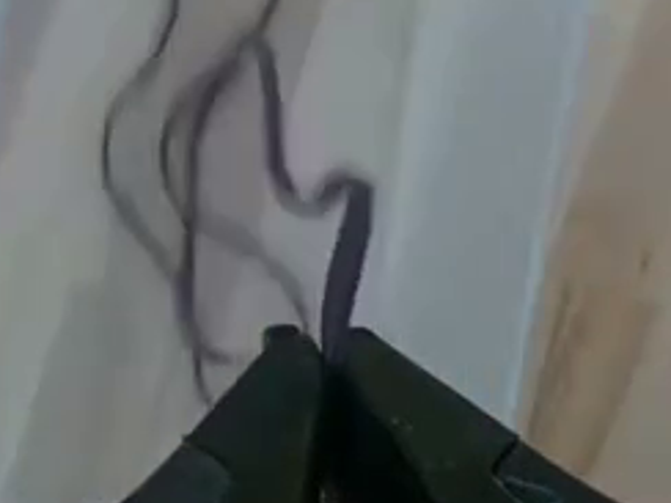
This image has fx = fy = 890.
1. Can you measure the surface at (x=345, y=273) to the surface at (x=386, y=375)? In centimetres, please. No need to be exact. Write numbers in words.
sixteen centimetres
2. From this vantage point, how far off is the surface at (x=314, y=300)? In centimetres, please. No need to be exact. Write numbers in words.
twenty-five centimetres
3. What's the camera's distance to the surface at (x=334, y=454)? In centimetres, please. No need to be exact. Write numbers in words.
nine centimetres
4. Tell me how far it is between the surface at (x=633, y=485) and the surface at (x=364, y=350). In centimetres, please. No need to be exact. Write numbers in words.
twenty-three centimetres
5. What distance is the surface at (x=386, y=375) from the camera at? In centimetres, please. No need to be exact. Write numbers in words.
nine centimetres
